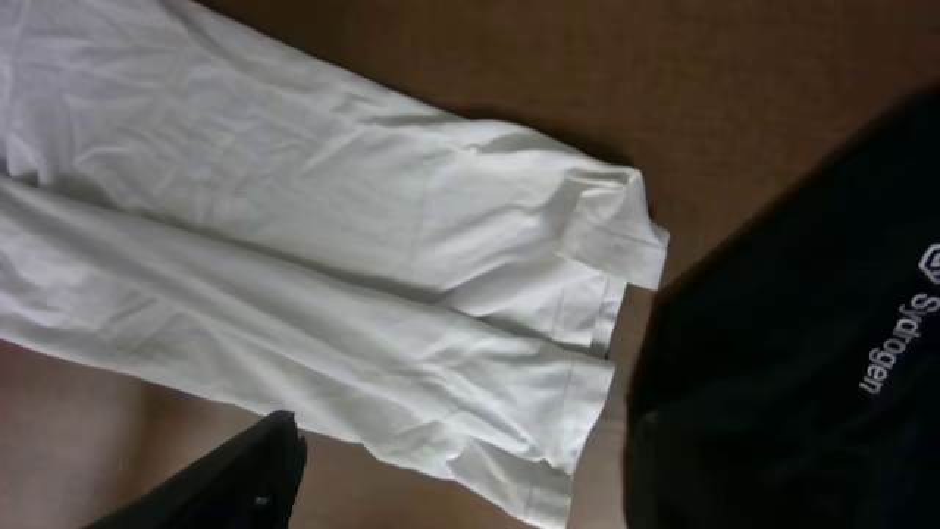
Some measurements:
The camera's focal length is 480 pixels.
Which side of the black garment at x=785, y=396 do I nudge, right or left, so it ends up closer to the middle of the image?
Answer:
right
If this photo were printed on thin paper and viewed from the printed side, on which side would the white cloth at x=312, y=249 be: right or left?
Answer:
left
